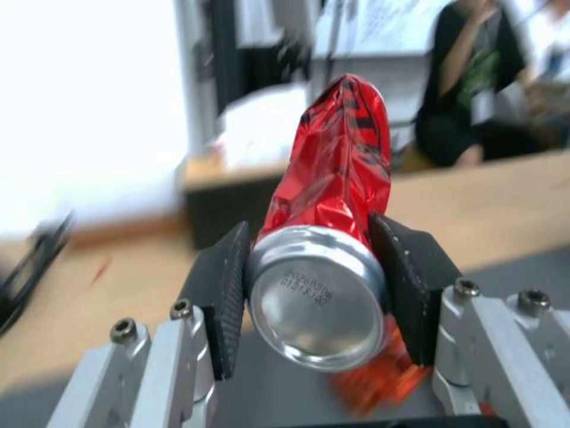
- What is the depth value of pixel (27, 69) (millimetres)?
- 325 millimetres
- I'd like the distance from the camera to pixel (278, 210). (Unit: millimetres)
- 126 millimetres
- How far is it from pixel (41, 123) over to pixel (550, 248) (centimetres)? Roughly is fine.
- 65 centimetres
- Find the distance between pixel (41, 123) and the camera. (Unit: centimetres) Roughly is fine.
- 34 centimetres
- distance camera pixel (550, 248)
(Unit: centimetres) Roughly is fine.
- 38 centimetres
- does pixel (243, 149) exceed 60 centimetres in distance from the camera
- nope
